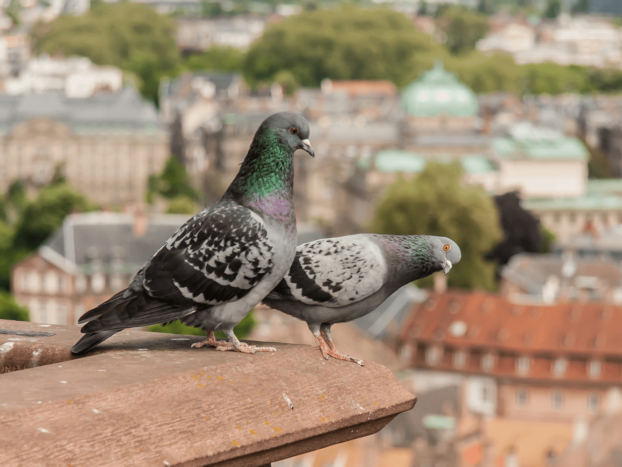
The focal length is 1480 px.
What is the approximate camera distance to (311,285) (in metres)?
8.05

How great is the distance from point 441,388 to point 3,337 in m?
70.7

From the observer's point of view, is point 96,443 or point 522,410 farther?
point 522,410

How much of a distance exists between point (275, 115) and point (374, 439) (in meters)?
51.0

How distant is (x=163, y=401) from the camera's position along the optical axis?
6113 mm

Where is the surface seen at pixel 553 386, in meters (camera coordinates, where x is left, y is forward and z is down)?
(-12.91, 78.72, 8.13)

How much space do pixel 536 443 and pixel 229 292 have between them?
2345 inches

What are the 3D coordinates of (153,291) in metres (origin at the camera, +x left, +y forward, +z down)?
(0.81, 7.63, 0.30)

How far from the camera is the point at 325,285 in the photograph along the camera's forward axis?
806 cm

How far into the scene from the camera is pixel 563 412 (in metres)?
78.2

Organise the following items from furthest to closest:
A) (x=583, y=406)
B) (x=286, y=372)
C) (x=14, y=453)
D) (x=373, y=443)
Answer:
1. (x=583, y=406)
2. (x=373, y=443)
3. (x=286, y=372)
4. (x=14, y=453)

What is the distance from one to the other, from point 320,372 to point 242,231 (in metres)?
0.99

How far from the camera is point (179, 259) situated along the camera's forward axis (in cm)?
767

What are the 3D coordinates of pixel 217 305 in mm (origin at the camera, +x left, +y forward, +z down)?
(491, 7783, 377)

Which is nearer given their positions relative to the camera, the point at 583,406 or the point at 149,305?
the point at 149,305

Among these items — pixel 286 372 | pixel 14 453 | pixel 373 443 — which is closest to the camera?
pixel 14 453

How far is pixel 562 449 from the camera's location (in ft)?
212

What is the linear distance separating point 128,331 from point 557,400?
237ft

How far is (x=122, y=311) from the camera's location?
754cm

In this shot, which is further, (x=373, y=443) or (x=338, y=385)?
(x=373, y=443)

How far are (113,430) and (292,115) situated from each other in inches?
105

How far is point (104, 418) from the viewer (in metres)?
5.80

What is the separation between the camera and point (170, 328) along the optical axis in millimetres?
51156
